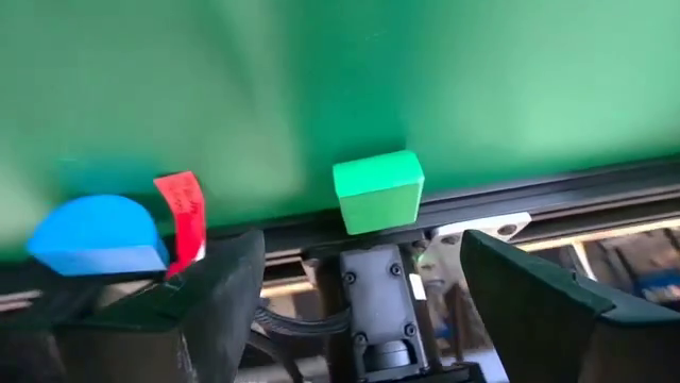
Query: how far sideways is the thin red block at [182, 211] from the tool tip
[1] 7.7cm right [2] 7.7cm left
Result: [2]
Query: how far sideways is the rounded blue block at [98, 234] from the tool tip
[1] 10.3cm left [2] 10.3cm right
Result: [1]
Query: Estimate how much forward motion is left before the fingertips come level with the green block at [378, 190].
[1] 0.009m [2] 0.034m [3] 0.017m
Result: [2]
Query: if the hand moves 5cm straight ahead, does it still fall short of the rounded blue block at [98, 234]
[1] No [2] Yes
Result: [1]
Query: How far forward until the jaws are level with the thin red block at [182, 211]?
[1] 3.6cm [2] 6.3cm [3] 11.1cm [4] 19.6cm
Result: [1]
